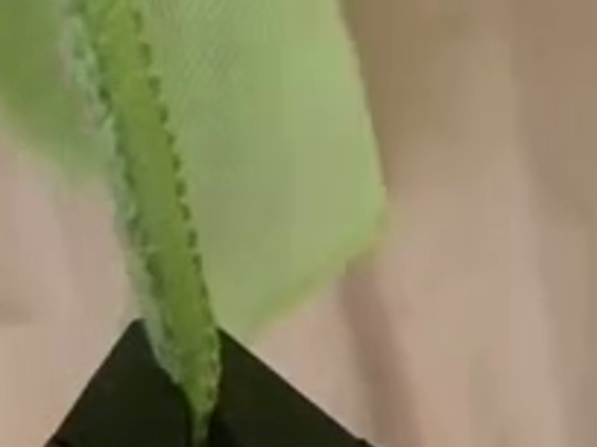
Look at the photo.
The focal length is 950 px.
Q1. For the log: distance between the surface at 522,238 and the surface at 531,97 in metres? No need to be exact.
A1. 0.04 meters

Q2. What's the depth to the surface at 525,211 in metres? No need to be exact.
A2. 0.28 meters

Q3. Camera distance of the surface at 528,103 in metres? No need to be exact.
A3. 0.27 meters

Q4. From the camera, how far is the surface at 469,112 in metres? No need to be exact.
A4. 0.27 meters

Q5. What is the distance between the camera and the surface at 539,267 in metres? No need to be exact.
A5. 0.28 meters

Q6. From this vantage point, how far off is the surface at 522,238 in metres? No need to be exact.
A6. 0.28 meters

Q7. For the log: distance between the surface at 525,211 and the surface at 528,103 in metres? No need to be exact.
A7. 0.03 meters

